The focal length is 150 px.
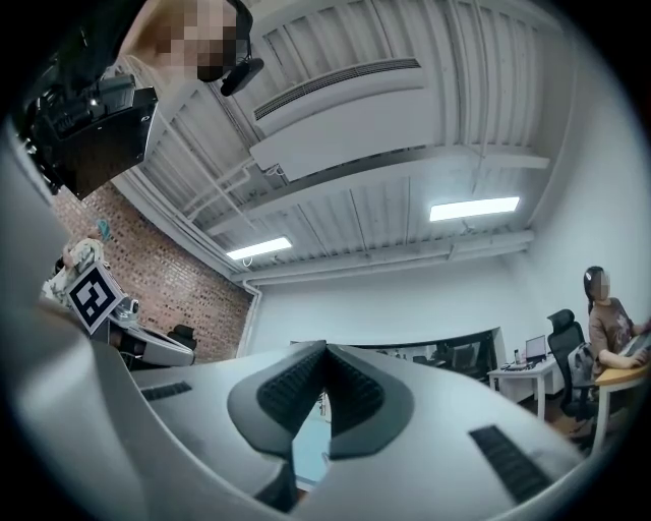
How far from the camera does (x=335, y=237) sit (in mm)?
2334

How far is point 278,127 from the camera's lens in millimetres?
976

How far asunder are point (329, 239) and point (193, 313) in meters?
2.474

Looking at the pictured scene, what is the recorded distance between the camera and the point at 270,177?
1.565m

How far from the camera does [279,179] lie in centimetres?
159.0

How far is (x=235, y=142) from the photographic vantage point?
1216mm

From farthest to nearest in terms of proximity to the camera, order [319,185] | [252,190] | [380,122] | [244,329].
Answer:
[244,329], [252,190], [319,185], [380,122]

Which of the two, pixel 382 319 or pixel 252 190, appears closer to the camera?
pixel 252 190

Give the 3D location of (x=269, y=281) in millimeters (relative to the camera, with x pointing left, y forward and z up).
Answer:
(1060, 2734, -437)

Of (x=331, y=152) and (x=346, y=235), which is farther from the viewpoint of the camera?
(x=346, y=235)

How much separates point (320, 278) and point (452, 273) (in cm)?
214.9

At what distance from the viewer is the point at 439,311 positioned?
1866 millimetres

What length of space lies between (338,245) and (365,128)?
1730 millimetres

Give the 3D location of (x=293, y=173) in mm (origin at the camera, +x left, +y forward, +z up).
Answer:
(298, 1280, 768)

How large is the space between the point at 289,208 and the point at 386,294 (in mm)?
1925

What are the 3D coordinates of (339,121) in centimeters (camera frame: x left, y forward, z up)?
(-9.7, 92.2, 101.6)

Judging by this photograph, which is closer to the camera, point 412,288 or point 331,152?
point 331,152

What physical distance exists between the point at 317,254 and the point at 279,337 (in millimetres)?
1621

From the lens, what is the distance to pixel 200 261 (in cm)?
219.0

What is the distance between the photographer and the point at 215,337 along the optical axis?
213.0 cm

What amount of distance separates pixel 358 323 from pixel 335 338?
43.3 cm

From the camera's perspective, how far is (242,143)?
1234mm

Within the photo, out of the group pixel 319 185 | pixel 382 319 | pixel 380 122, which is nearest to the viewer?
pixel 380 122
